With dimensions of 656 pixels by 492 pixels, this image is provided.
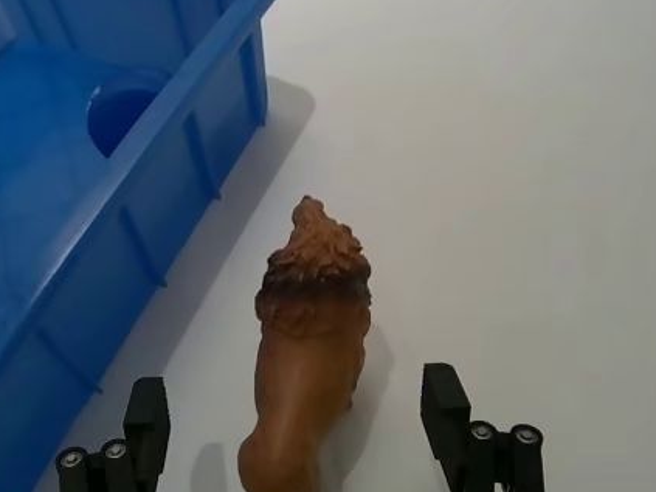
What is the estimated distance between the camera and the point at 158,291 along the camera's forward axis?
0.782 ft

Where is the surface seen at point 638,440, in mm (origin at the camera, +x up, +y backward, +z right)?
(-63, -208, 101)

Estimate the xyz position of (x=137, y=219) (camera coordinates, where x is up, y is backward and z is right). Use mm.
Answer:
(9, -201, -64)

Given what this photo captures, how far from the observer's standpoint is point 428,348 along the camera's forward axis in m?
0.226

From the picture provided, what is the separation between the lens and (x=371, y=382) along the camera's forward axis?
219 millimetres

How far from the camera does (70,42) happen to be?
12.20 inches

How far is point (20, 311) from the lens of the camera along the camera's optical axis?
156mm

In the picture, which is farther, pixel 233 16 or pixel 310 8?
pixel 310 8

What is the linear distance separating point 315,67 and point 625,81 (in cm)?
15.0

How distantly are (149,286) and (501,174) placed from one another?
15.6 cm

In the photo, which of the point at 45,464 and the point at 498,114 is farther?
the point at 498,114

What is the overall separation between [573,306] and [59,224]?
210mm

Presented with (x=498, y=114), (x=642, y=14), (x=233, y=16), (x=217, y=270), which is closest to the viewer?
(x=233, y=16)

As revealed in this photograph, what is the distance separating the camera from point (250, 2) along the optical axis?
22.7cm

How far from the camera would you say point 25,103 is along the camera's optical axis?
0.296 m

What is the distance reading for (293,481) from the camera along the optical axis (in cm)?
15.5

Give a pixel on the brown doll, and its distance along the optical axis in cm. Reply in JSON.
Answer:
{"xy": [309, 376], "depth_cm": 16.6}

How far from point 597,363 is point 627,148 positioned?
0.108 metres
